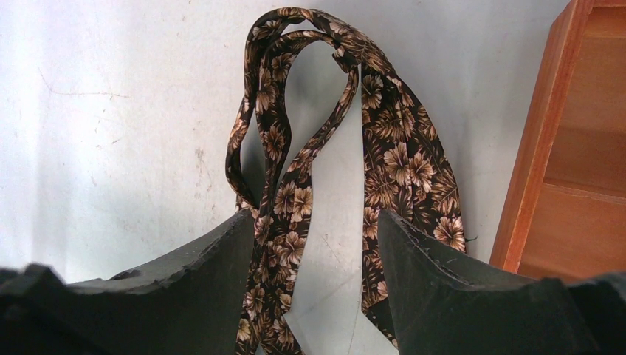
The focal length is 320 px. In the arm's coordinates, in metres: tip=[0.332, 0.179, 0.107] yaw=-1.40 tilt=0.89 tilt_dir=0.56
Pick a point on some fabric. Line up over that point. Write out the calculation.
Fabric: pixel (410, 177)
Where the gripper would land: (369, 192)
Gap right in the picture ≈ 0.029 m
Gap up in the picture ≈ 0.011 m
Picture right, in the arm's axes = (cos(yaw), sin(yaw)) = (cos(-1.40), sin(-1.40)) = (0.170, -0.985)
Picture up, in the arm's axes = (-sin(yaw), cos(yaw)) = (0.985, 0.170)
Move = gap right × picture right + gap up × picture up = 0.029 × (0.170, -0.985) + 0.011 × (0.985, 0.170) = (0.016, -0.027) m
Target = tip + move = (0.332, 0.179) + (0.016, -0.027) = (0.348, 0.152) m
Length of the move = √(0.016² + (-0.027)²) = 0.031 m
Lined up to begin with (within 0.02 m)? 0.031 ≥ 0.02, so no
